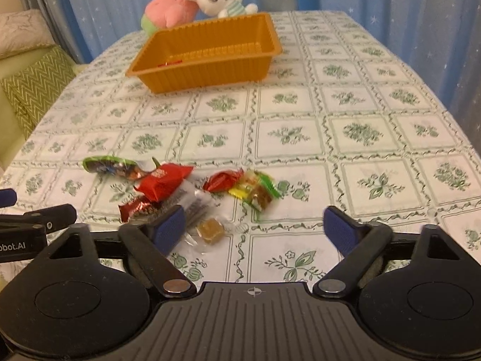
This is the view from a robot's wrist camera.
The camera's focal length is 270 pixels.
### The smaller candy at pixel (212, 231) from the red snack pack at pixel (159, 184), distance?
77 millimeters

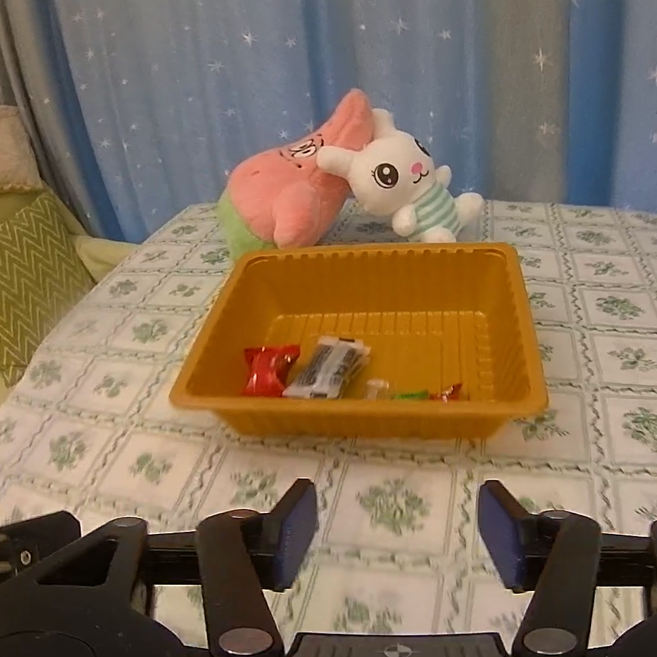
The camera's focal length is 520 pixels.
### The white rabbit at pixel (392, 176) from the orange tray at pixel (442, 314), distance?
173 millimeters

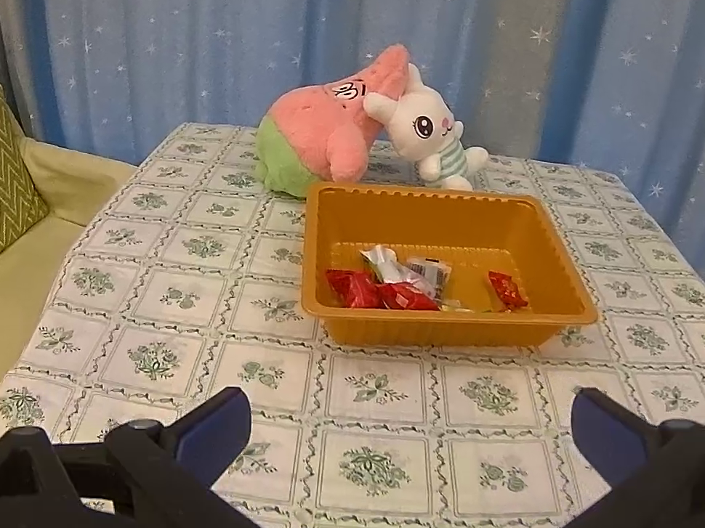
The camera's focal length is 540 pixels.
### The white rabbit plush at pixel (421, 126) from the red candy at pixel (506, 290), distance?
250 millimeters

